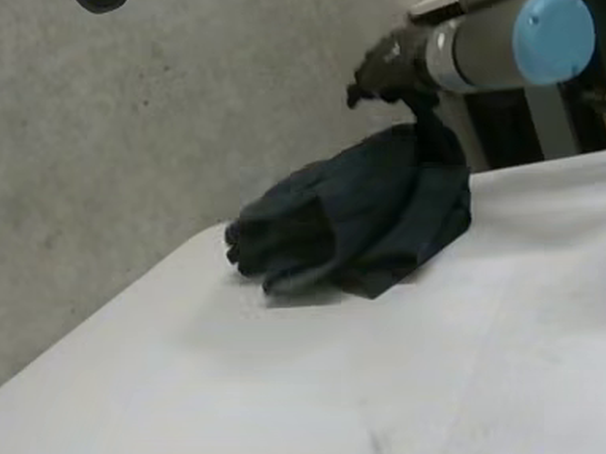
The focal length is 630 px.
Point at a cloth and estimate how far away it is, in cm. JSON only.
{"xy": [357, 219], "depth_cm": 52.1}
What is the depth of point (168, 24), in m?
0.978
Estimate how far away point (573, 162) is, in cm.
64.4
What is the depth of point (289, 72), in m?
1.223
